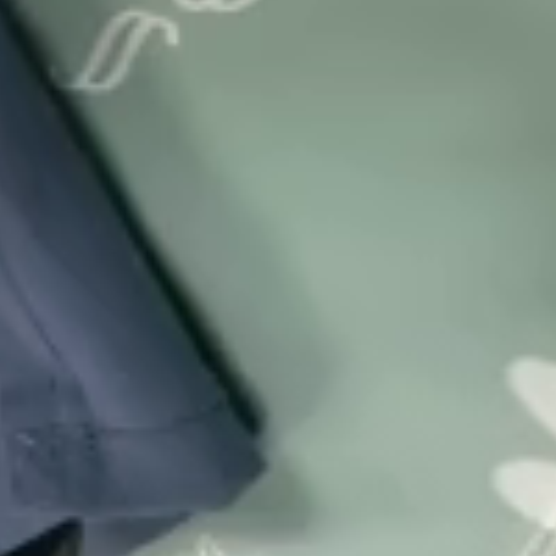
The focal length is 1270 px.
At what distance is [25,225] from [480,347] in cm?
9.2

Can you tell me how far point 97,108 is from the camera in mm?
237

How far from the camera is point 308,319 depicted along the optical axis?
0.755ft

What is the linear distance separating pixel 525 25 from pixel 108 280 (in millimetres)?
102

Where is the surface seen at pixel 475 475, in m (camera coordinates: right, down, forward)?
(0.035, 0.035, 0.223)

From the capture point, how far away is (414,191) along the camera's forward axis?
0.669ft

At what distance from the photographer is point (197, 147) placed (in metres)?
0.228

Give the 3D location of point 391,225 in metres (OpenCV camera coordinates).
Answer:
(0.019, -0.009, 0.209)

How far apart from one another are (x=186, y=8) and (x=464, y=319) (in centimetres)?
6.9

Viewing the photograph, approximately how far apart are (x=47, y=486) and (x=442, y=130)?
13.4 centimetres

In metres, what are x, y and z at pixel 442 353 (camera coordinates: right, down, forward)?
(0.028, 0.013, 0.214)

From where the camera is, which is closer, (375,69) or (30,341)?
(375,69)

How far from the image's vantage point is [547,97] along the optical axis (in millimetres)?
183

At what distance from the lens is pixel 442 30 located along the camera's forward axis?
0.188 m

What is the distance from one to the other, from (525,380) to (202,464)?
7.6cm

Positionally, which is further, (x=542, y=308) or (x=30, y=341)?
(x=30, y=341)

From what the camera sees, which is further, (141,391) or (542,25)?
(141,391)

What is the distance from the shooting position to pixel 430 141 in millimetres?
198

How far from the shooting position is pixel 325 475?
24.7 centimetres

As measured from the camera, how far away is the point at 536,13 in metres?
0.178
